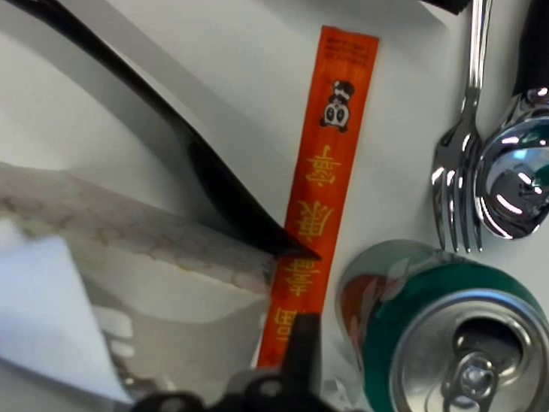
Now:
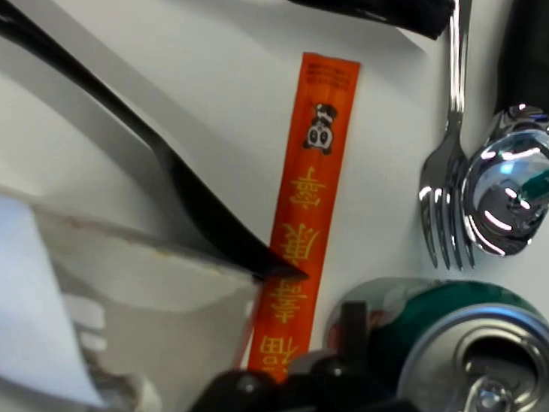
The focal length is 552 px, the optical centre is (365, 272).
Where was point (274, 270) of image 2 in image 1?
[288, 251]
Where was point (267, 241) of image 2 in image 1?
[282, 221]
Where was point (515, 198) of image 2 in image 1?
[528, 184]
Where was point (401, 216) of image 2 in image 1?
[415, 188]
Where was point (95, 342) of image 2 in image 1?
[123, 349]
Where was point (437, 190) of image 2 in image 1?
[450, 172]
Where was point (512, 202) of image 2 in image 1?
[524, 189]
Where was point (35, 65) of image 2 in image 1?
[58, 40]
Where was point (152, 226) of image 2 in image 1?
[173, 203]
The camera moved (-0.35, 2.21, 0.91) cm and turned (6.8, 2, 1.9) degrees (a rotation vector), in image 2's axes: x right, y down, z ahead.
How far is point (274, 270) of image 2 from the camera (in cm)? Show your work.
Match in image 1: (288, 251)
Lens distortion: small
Without the rotation = (288, 251) rotated by (-6.8, -2, -1.9) degrees = (268, 320)
Shift in y = 320 - 270 = 50 px
Pixels from centre = 320 - 272 = 48 px
Depth = (focal length * move down - pixels from centre * move ahead) / shift = (552 * 2.21 - 48 * 0.91) / 50 = (1219.92 - 43.68) / 50 = 1176.24 / 50 = 23.5 cm
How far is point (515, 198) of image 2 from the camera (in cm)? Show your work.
Match in image 1: (528, 184)
Lens distortion: small
Without the rotation = (528, 184) rotated by (-6.8, -2, -1.9) degrees = (504, 246)
Shift in y = 246 - 198 = 48 px
Pixels from centre = 246 - 272 = -26 px
Depth = (focal length * move down - pixels from centre * move ahead) / shift = (552 * 2.21 - (-26) * 0.91) / 48 = (1219.92 - (-23.66)) / 48 = 1243.58 / 48 = 25.9 cm
